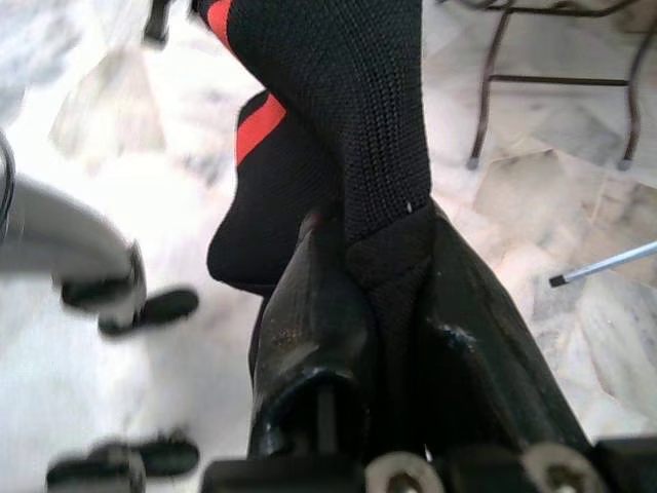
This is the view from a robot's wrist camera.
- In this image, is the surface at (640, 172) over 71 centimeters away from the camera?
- yes
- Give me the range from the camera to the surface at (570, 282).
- 95.1 centimeters
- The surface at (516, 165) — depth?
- 106.3 centimeters
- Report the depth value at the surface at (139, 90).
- 104.6 centimeters
